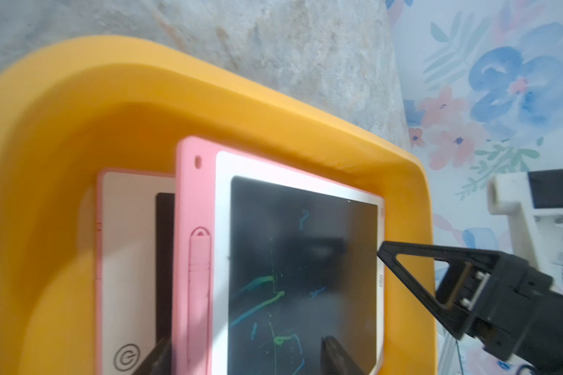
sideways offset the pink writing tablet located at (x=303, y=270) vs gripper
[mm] right: 33mm
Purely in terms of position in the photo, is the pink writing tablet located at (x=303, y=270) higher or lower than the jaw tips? higher
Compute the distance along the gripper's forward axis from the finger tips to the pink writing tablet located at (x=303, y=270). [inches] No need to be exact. approx. 2in
